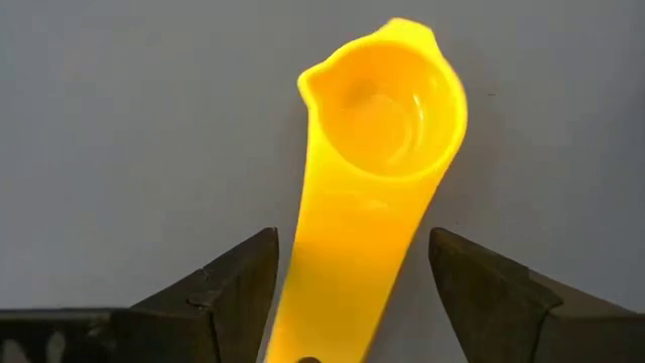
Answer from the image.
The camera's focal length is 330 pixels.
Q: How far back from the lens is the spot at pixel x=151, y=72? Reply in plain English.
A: The spot at pixel x=151, y=72 appears at a camera distance of 12.6 centimeters.
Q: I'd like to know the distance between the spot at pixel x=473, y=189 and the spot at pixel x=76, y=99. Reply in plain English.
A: A straight line from the spot at pixel x=473, y=189 to the spot at pixel x=76, y=99 would be 16.0 centimeters long.
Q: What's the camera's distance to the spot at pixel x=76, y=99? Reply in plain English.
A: Relative to the camera, the spot at pixel x=76, y=99 sits at a depth of 12.0 centimeters.
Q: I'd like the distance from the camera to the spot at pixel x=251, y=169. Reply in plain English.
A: The distance between the lens and the spot at pixel x=251, y=169 is 12.6 centimeters.
